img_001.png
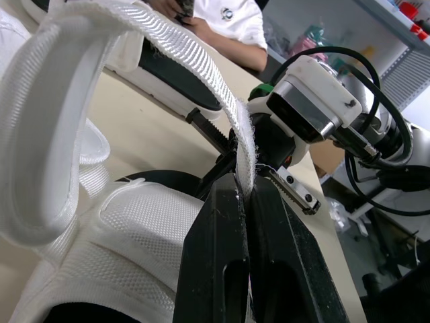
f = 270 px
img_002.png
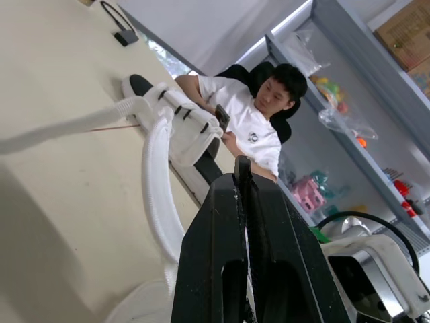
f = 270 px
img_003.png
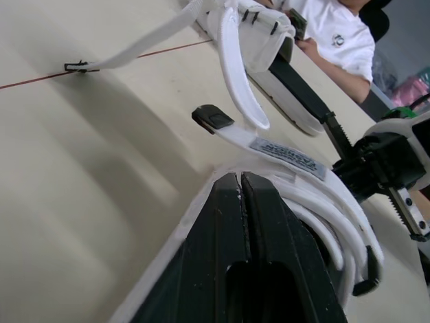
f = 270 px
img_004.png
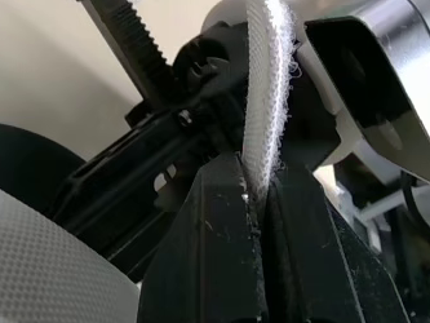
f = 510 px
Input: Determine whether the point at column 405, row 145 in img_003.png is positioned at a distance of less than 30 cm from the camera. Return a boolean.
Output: True
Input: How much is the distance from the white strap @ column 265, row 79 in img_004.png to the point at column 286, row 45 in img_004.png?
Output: 1 cm
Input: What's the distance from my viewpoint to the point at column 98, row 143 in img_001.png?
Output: 14 cm
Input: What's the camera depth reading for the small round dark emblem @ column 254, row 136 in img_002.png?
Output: 119 cm
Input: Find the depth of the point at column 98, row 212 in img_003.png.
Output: 13 cm
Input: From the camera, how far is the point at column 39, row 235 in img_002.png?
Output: 14 cm
